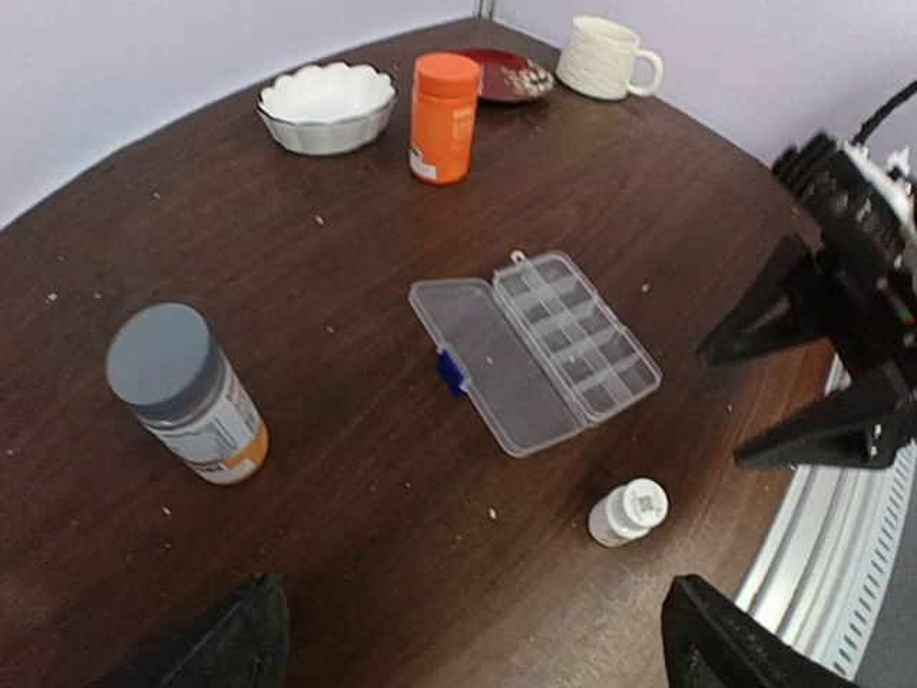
Q1. Rotate the picture 90 degrees anticlockwise: which edge, top or bottom, is the small white bottle at pixel <635, 508> now closer to?
[1] top
[2] bottom
A1. 1

Q2. Ignoring the half of the frame that the small white bottle at pixel <635, 508> is in, which half remains to look at, left or right?
[1] right
[2] left
A2. 2

